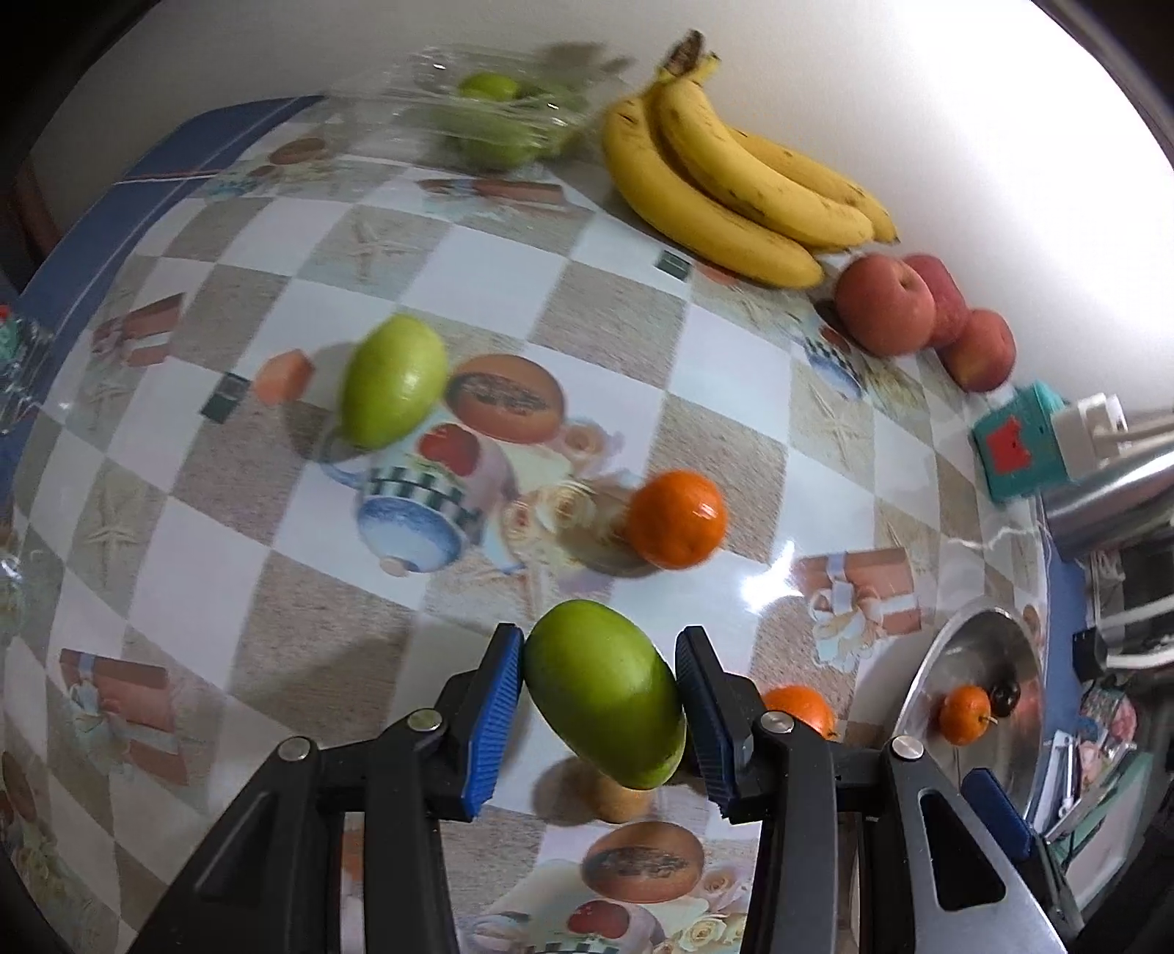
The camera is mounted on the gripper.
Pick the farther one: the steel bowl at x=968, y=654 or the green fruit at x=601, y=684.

The steel bowl is deeper.

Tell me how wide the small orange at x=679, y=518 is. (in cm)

Just about 3.7 cm.

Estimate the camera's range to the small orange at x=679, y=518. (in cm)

Looks like 15.0 cm.

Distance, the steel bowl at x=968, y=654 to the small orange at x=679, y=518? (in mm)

Around 237 mm, point to point.

